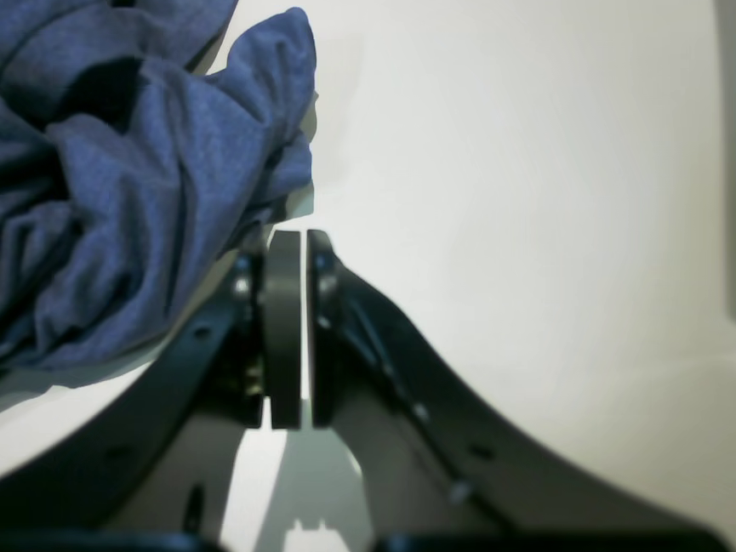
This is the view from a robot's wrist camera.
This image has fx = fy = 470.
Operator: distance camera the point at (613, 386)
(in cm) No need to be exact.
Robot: 20 cm or so.
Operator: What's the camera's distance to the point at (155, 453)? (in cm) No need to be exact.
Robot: Roughly 5 cm from the viewpoint.
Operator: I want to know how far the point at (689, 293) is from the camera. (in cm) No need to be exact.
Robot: Depth: 23 cm.
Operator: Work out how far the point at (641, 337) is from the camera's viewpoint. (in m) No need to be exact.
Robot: Roughly 0.22 m from the viewpoint.
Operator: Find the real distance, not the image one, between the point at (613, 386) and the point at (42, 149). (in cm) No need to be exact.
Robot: Looks like 24 cm.
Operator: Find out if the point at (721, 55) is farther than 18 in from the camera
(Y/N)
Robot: N
